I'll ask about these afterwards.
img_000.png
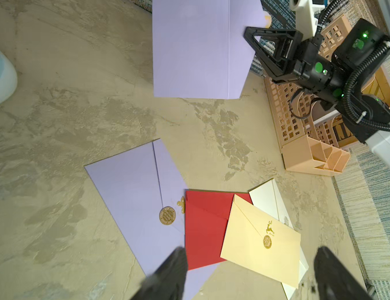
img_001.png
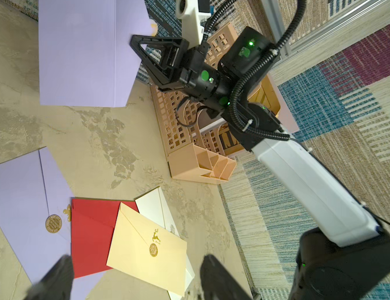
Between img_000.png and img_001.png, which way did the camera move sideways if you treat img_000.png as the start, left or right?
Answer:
right
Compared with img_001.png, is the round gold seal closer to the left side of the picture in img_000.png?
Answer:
no
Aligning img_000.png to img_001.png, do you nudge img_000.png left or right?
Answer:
left
